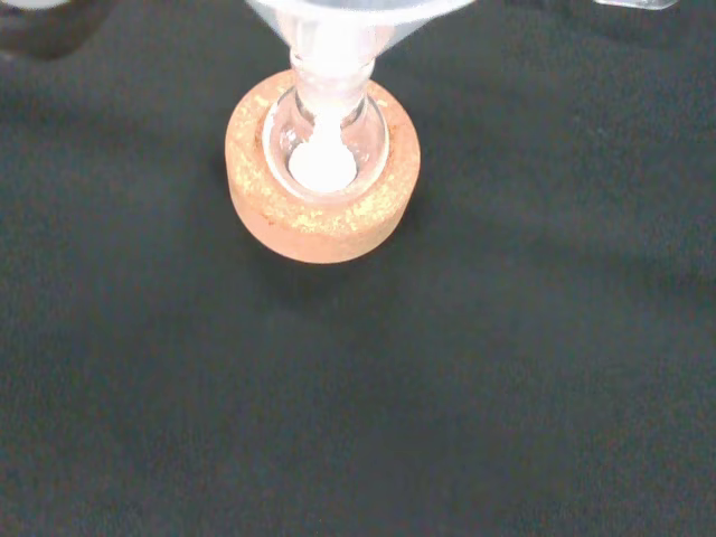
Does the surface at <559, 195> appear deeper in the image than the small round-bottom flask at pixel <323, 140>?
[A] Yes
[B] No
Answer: [A]
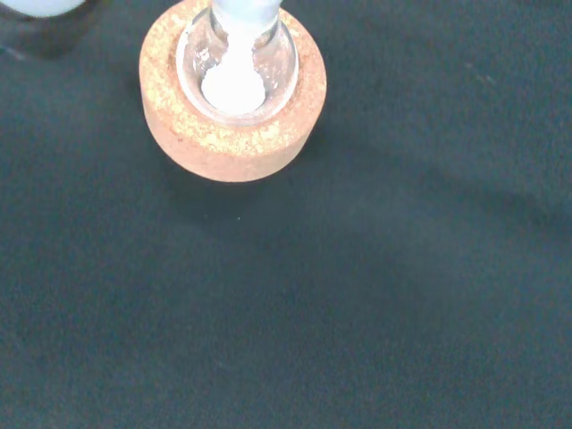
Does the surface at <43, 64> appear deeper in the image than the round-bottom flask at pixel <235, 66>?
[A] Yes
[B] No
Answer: [A]
